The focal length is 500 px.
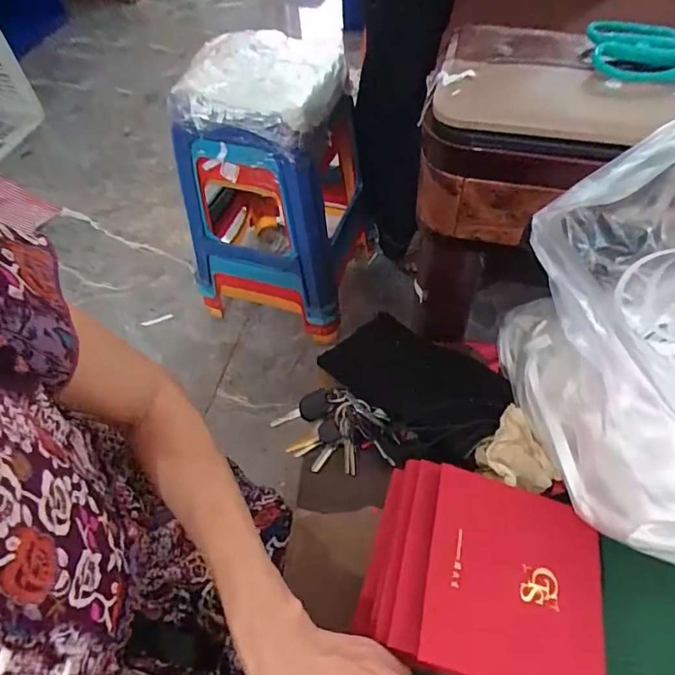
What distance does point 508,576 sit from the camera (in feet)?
1.247

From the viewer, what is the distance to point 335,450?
1.675ft

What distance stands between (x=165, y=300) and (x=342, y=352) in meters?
0.839

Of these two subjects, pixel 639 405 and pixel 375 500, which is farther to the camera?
pixel 375 500

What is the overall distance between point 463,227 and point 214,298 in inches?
33.66

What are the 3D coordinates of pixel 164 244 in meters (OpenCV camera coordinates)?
(-0.516, -0.278, 1.499)

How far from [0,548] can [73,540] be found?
4.6 centimetres

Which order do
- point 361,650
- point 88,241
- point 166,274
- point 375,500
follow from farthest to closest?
point 88,241, point 166,274, point 375,500, point 361,650

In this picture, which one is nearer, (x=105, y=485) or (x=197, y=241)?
(x=105, y=485)

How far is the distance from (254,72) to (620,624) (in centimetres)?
94.9

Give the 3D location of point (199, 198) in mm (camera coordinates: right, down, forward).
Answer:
(-283, -284, 1029)

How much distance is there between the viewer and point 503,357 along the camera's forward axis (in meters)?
0.544

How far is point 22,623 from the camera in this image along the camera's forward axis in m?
0.275

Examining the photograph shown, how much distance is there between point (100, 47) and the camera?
86.91 inches

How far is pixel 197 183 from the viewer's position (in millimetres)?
997

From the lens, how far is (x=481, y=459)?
468 mm

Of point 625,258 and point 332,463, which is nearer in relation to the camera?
point 625,258

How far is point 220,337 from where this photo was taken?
1.208 meters

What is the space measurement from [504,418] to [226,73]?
0.771 metres

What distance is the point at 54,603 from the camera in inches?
11.34

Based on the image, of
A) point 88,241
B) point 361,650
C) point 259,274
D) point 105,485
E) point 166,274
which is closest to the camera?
point 361,650

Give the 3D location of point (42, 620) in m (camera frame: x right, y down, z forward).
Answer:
(-0.168, 0.161, 0.285)

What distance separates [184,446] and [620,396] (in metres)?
0.330
